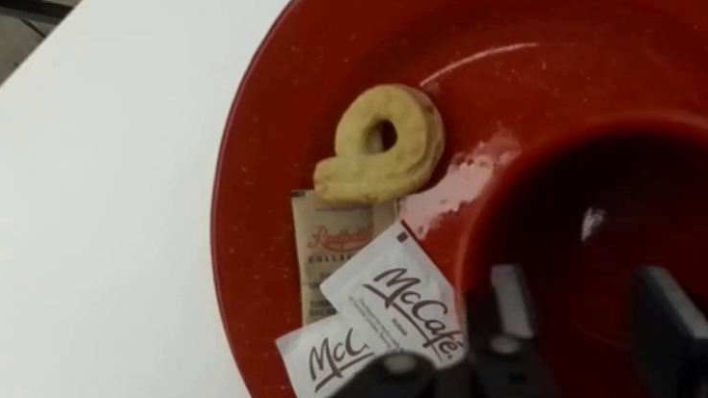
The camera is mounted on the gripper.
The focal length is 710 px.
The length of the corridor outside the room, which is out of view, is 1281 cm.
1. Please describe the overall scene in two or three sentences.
A glossy red dish with a deep central recess rests on a white surface. On its rim lie a pale yellow biscuit with a hole in it, a brown packet and two white McCafé packets. Blurred dark parts, apparently belonging to a gripper, appear along the lower edge of the view.
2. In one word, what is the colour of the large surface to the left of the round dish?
White
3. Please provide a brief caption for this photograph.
Biscuit and sachets on a dish
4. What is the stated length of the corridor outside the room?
1281 cm
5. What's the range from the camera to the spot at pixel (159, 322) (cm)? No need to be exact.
36
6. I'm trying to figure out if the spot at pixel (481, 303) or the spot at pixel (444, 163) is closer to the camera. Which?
spot at pixel (481, 303)
